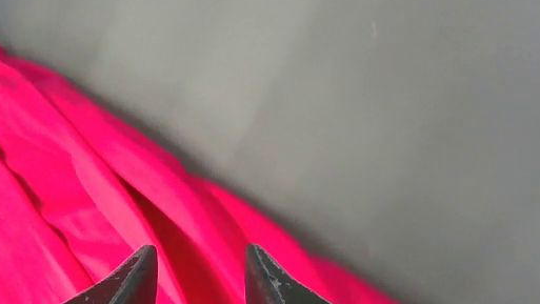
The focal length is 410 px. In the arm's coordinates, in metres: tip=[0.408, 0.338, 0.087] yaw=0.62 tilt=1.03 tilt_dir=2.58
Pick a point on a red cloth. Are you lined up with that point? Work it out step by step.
Red cloth: at (45, 189)
Where the gripper would land if lowered straight down: (267, 244)
Gap right in the picture ~ -0.178 m
Gap up in the picture ~ 0.033 m
Picture right, in the arm's axes = (cos(yaw), sin(yaw)) = (cos(0.62), sin(0.62)) = (0.814, 0.581)
Picture up, in the arm's axes = (-sin(yaw), cos(yaw)) = (-0.581, 0.814)
Move = gap right * picture right + gap up * picture up = -0.178 * (0.814, 0.581) + 0.033 * (-0.581, 0.814) = (-0.164, -0.077) m
New position = tip + move = (0.408, 0.338) + (-0.164, -0.077) = (0.244, 0.261) m
Length of the move = sqrt((-0.164)**2 + (-0.077)**2) = 0.181 m
Lined up (within 0.02 m)? 0.181 >= 0.02, so no
